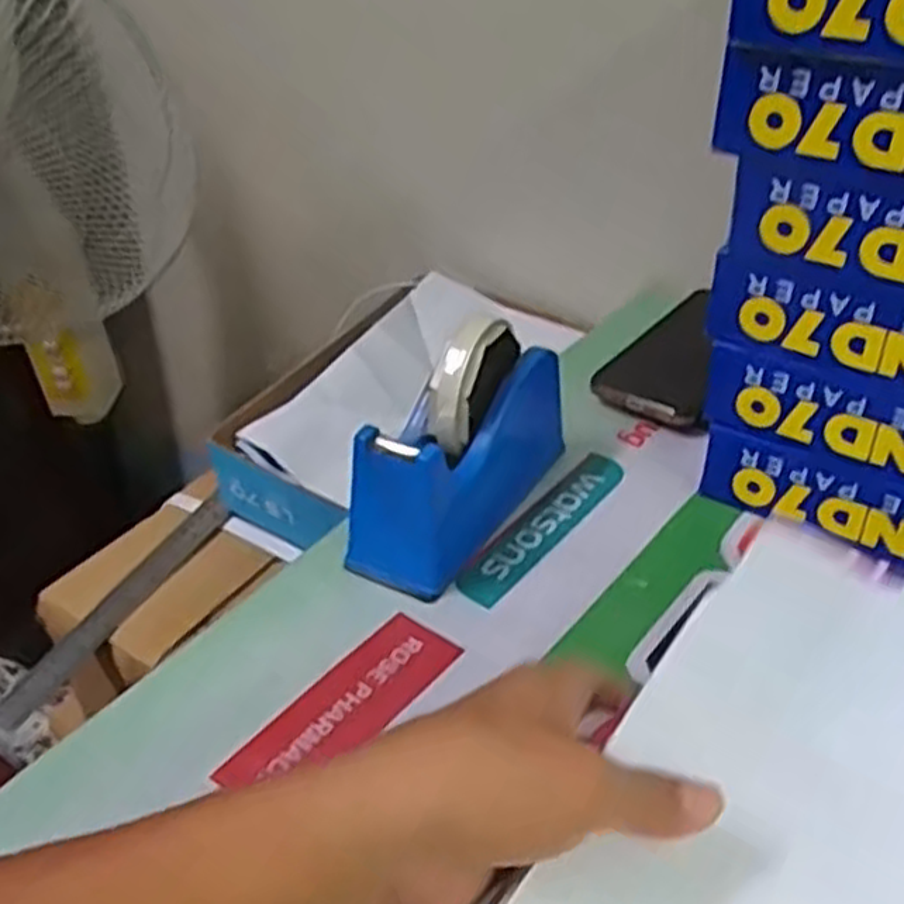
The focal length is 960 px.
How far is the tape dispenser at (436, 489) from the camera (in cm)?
52.8
